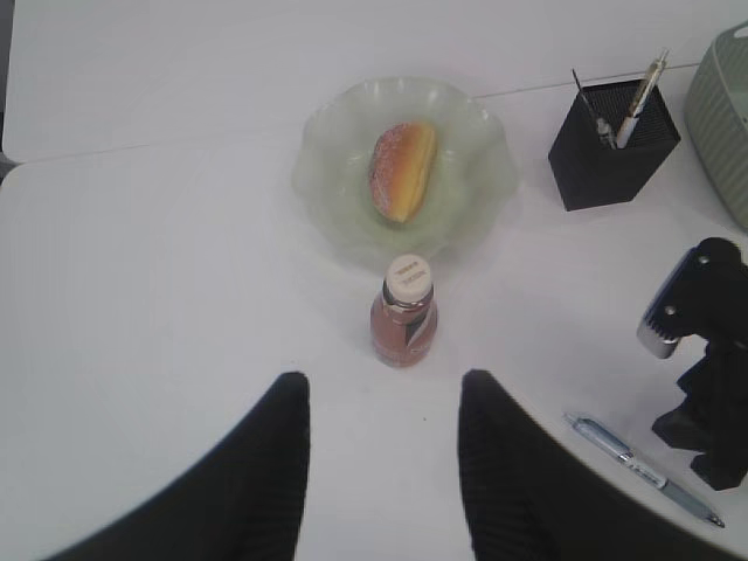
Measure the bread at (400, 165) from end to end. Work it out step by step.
Real span ≈ 10.3 cm
Endpoints: (388, 218), (411, 123)
Span in pixels = sqrt((411 - 388)^2 + (218 - 123)^2) = 98 px
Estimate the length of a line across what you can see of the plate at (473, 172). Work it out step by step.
Real span ≈ 21.2 cm
Endpoints: (304, 202), (505, 139)
Span in pixels = sqrt((505 - 304)^2 + (202 - 139)^2) = 211 px
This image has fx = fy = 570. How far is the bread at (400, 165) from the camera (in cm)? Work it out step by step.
Depth = focal length * real span / span in pixels = 570 * 10.3 / 98 = 59.9 cm
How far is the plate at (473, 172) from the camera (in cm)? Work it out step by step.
Depth = focal length * real span / span in pixels = 570 * 21.2 / 211 = 57.3 cm
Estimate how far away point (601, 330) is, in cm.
54.8
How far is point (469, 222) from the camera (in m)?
0.566
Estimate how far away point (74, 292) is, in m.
0.570
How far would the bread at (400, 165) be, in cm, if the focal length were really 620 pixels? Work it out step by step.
Depth = focal length * real span / span in pixels = 620 * 10.3 / 98 = 65.2 cm
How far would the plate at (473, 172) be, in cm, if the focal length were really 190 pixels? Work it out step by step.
Depth = focal length * real span / span in pixels = 190 * 21.2 / 211 = 19.1 cm
